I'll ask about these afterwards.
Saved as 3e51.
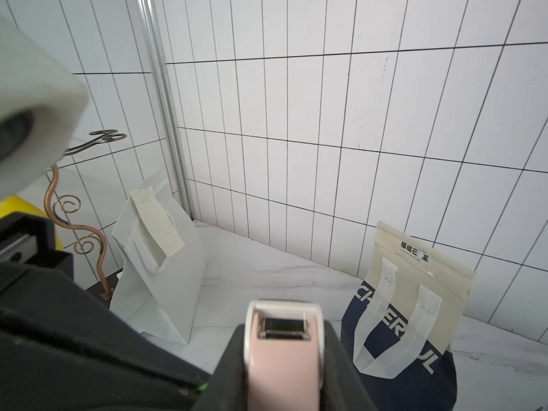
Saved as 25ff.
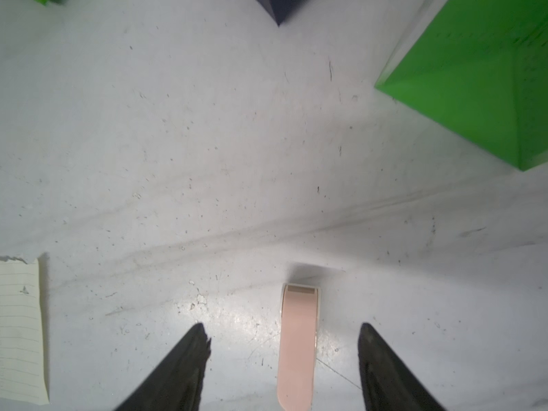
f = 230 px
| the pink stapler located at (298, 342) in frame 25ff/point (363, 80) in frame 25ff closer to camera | The pink stapler located at (298, 342) in frame 25ff |
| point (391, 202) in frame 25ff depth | 16.5 centimetres |
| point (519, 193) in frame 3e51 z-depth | 36.1 centimetres |
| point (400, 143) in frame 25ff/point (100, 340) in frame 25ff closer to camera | Point (400, 143) in frame 25ff |
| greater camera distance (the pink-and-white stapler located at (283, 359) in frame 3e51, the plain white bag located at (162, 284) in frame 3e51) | The plain white bag |
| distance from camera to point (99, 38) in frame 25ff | 22.7 centimetres |
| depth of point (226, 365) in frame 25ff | 19.0 centimetres |
